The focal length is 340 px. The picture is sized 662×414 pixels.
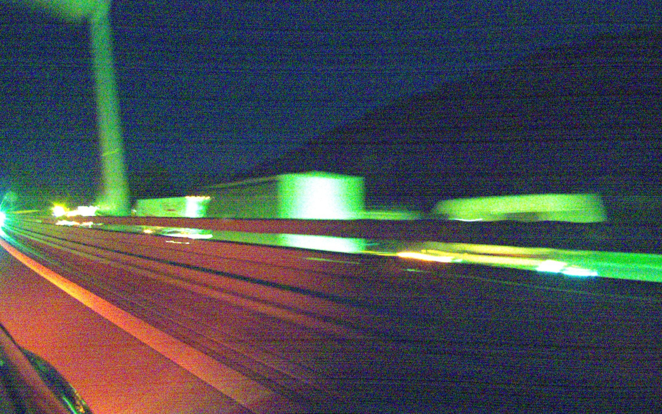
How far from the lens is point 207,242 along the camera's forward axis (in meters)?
12.7

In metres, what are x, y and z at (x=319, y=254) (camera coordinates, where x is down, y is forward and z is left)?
(1.39, 10.13, 0.19)

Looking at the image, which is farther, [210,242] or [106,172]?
[210,242]

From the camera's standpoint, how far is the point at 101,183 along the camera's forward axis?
1067 centimetres

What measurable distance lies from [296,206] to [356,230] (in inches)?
267

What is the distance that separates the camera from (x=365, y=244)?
3754mm

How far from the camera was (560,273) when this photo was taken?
1.93 m

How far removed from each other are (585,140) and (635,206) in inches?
2488

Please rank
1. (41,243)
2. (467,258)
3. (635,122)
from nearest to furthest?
(467,258), (41,243), (635,122)

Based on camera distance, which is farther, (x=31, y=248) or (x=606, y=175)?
(x=606, y=175)

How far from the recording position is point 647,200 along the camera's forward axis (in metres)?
18.4

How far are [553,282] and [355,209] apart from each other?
4.81 feet

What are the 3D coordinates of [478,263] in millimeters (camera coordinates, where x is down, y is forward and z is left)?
(367, 2254, -1001)

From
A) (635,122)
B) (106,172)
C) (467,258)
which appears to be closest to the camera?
(467,258)

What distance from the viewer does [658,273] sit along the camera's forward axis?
1.73 metres

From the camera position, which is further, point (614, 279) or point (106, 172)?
point (106, 172)

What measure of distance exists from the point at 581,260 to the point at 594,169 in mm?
80320

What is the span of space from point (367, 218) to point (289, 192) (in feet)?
23.3

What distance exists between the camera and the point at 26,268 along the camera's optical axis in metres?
9.32

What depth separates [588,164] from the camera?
2574 inches

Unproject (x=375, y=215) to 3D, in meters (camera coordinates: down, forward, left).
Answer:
(0.08, 3.06, -0.45)

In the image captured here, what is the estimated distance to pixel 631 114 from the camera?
213 ft

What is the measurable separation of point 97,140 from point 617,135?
84692mm
